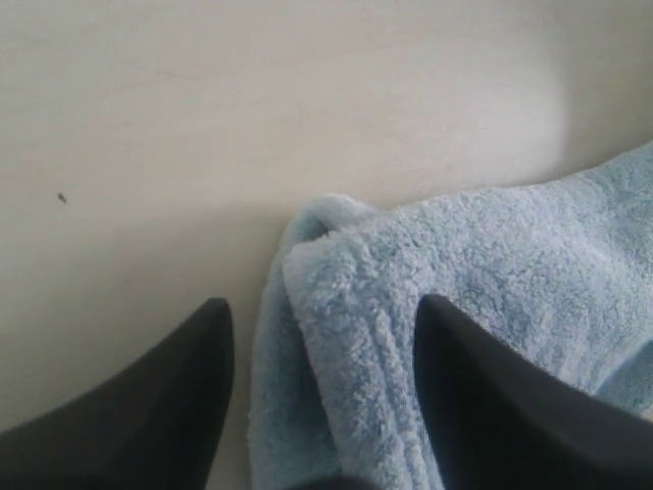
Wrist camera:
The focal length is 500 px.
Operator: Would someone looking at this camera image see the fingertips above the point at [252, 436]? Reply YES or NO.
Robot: YES
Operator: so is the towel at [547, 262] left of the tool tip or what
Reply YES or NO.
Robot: NO
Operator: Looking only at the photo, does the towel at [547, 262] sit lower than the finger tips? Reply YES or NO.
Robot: NO
